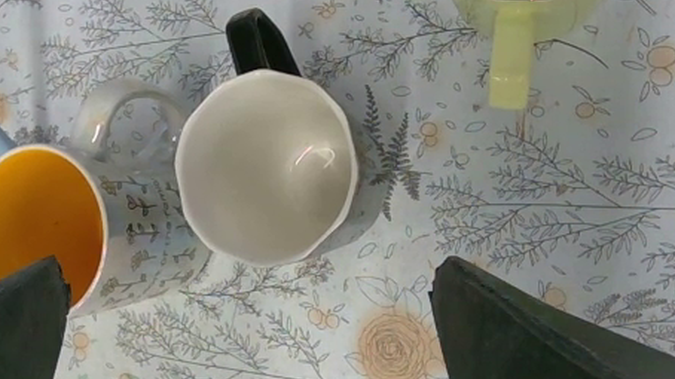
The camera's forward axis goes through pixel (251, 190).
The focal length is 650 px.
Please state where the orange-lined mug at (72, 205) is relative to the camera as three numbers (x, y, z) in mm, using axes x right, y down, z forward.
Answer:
-106, 9, 381
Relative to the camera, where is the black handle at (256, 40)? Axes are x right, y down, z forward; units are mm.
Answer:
2, -67, 290
